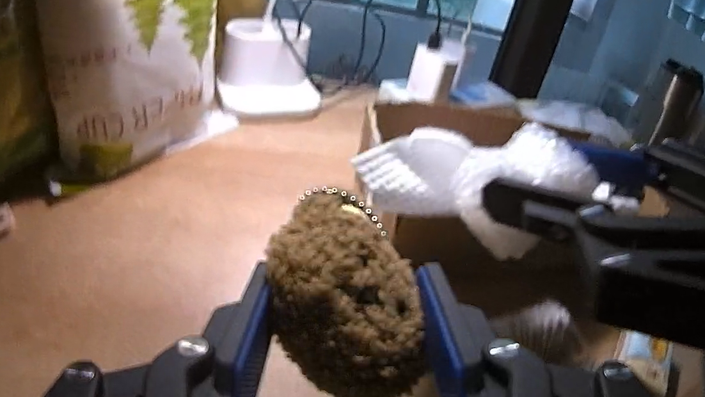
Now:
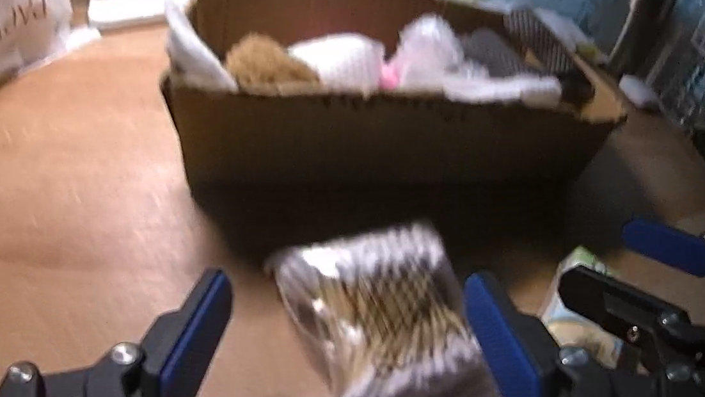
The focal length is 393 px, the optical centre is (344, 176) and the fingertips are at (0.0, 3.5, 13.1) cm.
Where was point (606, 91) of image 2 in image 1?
[654, 196]
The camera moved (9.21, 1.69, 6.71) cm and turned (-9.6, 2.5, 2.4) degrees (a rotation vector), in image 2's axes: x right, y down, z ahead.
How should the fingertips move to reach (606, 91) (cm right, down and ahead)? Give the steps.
Same point in image 1: (654, 196)
Lens distortion: too large to triangulate
Estimated depth ~ 21.9 cm
Right of the camera ~ 17.8 cm
Down from the camera ~ -5.8 cm
From the fingertips = (right, down, depth) - fingertips = (17.8, -5.8, 21.9) - (0.0, 3.5, 13.1) = (17.8, -9.3, 8.8) cm
Between the fingers? no
